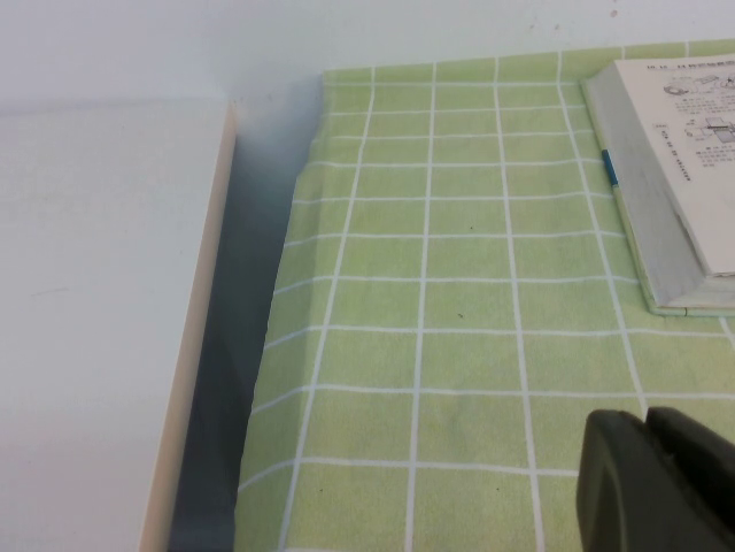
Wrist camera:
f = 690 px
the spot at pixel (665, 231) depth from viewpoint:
37.4 cm
